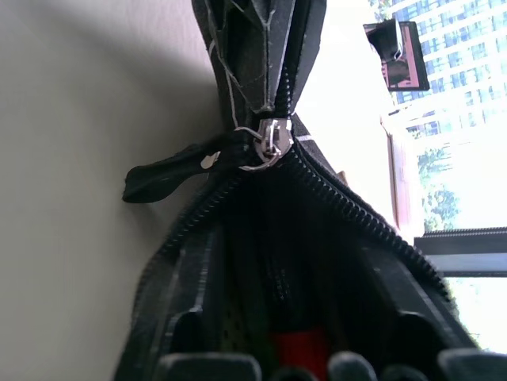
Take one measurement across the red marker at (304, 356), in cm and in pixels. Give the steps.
True span ≈ 1.2 cm
Opposite edges: (280, 360), (329, 353)
Apparent span = √((329 − 280)² + (360 − 353)²) = 49 px
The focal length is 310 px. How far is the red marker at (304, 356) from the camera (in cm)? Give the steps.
Distance = focal length × true span / apparent span = 310 × 1.2 / 49 = 7.6 cm
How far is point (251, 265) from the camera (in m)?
0.084
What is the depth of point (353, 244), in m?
0.068
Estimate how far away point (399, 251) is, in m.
0.066
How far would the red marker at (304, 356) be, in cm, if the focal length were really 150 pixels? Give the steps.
Distance = focal length × true span / apparent span = 150 × 1.2 / 49 = 3.7 cm
